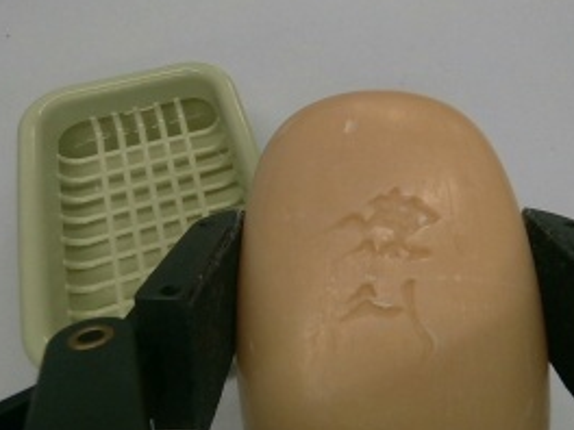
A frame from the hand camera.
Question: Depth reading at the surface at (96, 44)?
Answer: 262 millimeters

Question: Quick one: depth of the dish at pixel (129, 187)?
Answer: 190 millimeters

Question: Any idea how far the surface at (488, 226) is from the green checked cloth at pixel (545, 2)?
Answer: This photo doesn't show any green checked cloth.

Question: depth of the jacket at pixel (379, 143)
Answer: I can't find the jacket in this picture.

